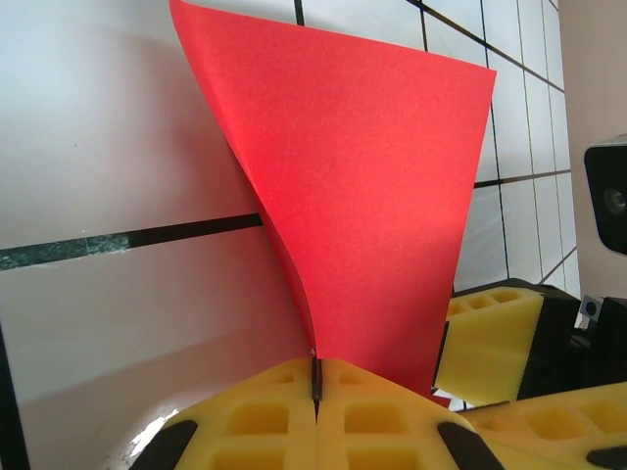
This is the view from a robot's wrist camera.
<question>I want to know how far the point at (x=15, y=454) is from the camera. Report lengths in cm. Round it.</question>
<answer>7</answer>
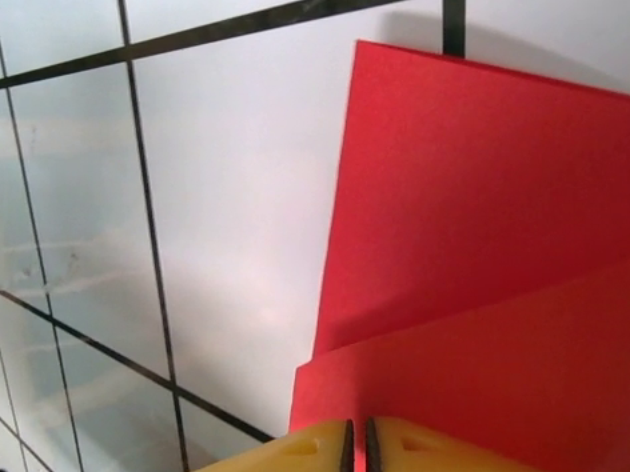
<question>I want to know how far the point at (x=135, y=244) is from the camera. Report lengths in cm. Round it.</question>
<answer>17</answer>
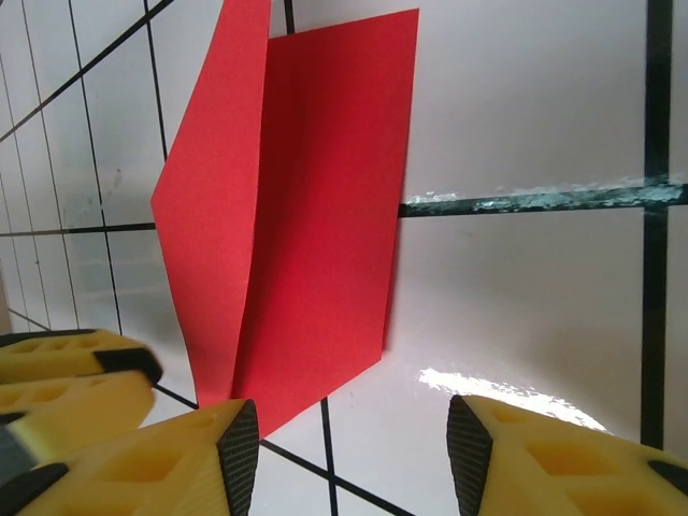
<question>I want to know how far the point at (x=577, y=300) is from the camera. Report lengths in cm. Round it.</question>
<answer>9</answer>
